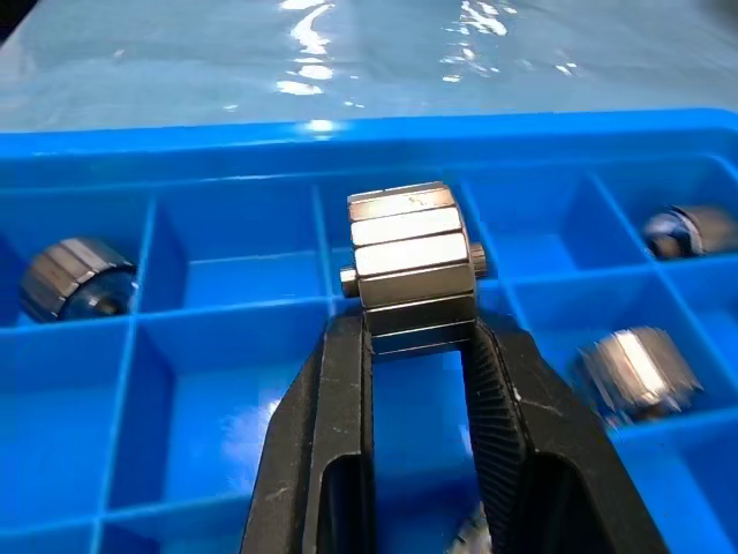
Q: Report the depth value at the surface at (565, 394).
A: 6.7 centimetres.
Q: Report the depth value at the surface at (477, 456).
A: 8.1 centimetres.
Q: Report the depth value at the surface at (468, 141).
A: 13.6 centimetres.
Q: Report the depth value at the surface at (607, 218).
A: 15.4 centimetres.
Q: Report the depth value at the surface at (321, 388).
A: 6.9 centimetres.
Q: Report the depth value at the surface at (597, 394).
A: 13.3 centimetres.
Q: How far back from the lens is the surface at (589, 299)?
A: 14.5 centimetres.
